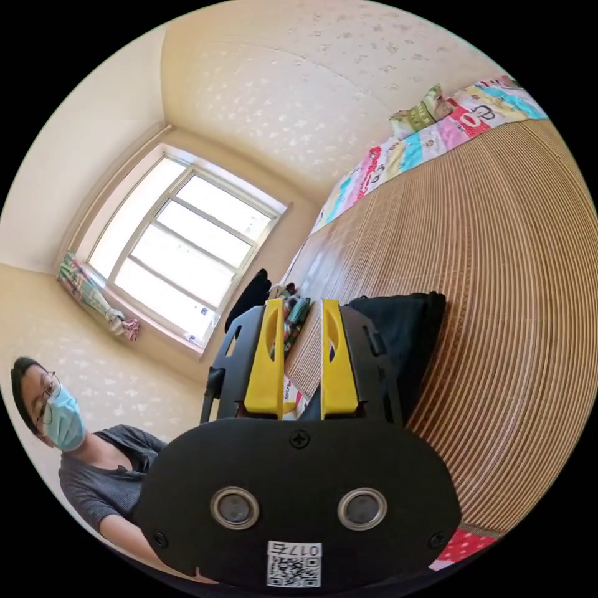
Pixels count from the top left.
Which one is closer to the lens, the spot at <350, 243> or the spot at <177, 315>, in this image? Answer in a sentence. Depth-wise, of the spot at <350, 243> and the spot at <177, 315>, the nearer is the spot at <350, 243>.
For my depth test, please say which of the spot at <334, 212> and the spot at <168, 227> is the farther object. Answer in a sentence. Measured from the camera, the farther of the spot at <334, 212> and the spot at <168, 227> is the spot at <168, 227>.
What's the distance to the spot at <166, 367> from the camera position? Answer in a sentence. Looking through the camera, the spot at <166, 367> is about 1.60 metres away.
